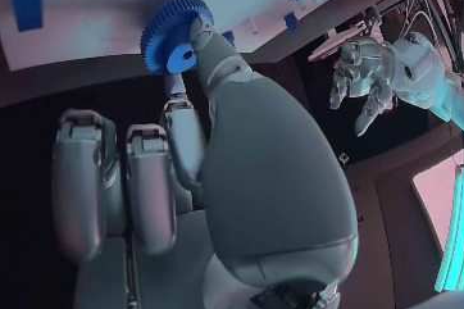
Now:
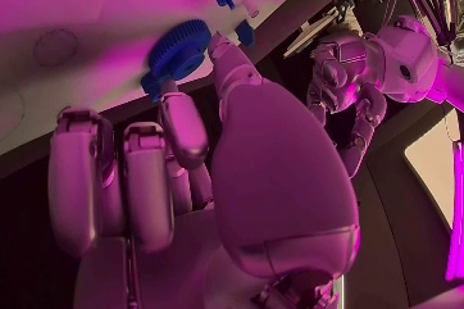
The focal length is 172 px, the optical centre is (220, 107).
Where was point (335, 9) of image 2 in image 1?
[362, 22]
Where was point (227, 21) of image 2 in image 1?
[283, 9]
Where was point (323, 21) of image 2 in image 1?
[350, 31]
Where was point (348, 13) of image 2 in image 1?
[374, 28]
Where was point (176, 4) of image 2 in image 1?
out of view
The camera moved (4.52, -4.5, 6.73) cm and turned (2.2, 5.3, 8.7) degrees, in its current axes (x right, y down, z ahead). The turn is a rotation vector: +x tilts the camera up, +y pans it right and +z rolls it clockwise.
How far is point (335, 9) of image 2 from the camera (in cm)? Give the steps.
In image 1: (362, 22)
Lens distortion: too large to triangulate
Depth ~ 121.0 cm
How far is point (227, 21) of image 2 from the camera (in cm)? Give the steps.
In image 1: (283, 9)
Lens distortion: too large to triangulate
Depth ~ 17.0 cm
